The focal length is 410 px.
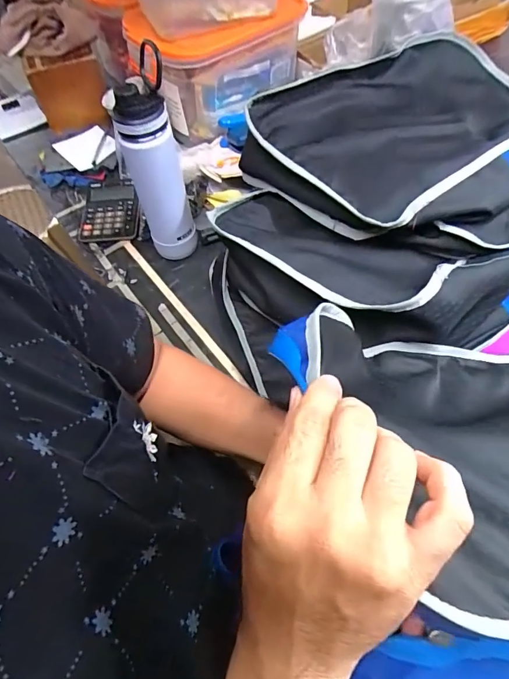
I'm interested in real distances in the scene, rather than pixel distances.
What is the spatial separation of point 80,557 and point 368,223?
41.7cm

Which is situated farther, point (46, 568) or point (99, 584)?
point (99, 584)

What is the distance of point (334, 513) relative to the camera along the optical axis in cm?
17.4

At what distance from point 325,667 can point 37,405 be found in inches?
8.08

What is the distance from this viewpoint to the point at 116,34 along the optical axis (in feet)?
3.037

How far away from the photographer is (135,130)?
0.526 metres

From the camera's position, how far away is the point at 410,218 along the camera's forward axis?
1.490ft

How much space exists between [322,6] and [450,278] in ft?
3.258

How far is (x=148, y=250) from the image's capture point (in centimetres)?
74.3

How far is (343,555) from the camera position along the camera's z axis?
0.171 meters

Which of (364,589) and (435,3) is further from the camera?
(435,3)

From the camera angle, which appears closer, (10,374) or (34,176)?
(10,374)

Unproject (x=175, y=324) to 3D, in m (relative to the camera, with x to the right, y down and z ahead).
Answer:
(-0.126, -0.024, 0.649)

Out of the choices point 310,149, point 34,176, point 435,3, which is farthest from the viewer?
point 34,176

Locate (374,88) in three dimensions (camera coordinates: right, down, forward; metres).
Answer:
(0.186, -0.388, 0.634)

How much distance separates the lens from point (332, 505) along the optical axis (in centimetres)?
17.6

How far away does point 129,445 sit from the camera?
0.977 feet

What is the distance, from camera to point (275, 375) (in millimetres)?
527

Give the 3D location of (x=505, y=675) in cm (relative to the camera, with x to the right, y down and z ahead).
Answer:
(16.3, 21.9, 26.7)

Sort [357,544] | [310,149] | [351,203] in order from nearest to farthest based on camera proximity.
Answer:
1. [357,544]
2. [351,203]
3. [310,149]

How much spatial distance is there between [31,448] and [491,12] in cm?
127.2

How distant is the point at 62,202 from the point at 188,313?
410mm

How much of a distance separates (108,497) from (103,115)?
894 mm
